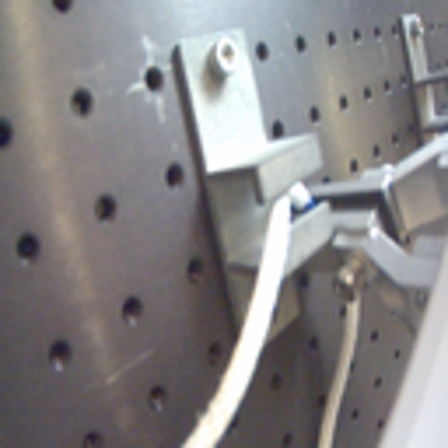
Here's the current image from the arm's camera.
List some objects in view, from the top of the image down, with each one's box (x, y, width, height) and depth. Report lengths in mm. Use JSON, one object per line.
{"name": "metal bracket", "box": [402, 14, 46, 130], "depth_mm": 214}
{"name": "metal bracket", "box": [175, 32, 157, 304], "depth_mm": 105}
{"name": "silver hex bolt", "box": [206, 38, 32, 42], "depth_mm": 117}
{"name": "white cable", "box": [318, 294, 42, 154], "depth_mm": 167}

